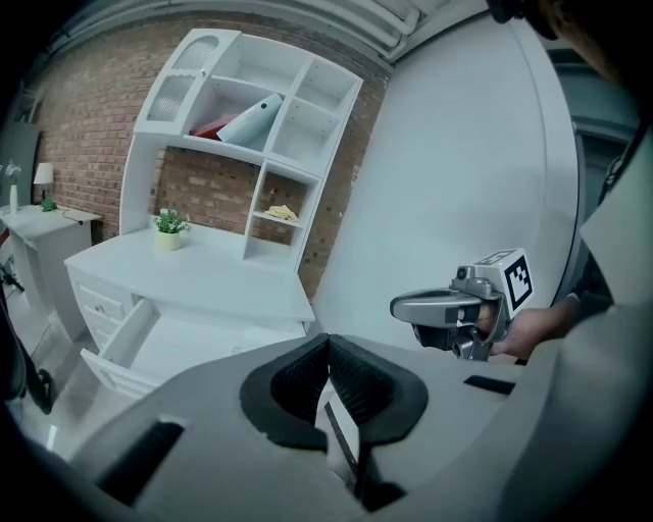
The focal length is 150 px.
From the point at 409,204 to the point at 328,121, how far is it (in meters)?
0.609

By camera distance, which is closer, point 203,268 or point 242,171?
point 203,268

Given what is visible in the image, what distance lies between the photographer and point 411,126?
624 millimetres

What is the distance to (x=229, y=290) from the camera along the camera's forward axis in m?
0.489

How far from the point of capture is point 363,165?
101.0cm

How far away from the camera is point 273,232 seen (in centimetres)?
101.0

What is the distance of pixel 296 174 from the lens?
712 millimetres

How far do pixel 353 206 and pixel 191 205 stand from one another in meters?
1.074

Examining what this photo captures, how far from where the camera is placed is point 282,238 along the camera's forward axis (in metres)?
1.043

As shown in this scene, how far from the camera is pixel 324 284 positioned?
3.898 feet

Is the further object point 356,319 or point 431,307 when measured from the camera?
point 356,319

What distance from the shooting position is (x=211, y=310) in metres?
0.392

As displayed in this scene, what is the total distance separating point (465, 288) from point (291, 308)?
50.4 centimetres

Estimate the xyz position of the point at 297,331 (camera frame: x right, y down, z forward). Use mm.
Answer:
(-107, 271, 528)

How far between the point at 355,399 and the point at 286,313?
0.468 meters

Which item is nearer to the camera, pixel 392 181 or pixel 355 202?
pixel 392 181

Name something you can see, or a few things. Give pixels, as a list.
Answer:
- drawer (167,342)

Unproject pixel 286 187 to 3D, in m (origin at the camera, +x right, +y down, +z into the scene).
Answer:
(-0.262, -0.463, 0.931)
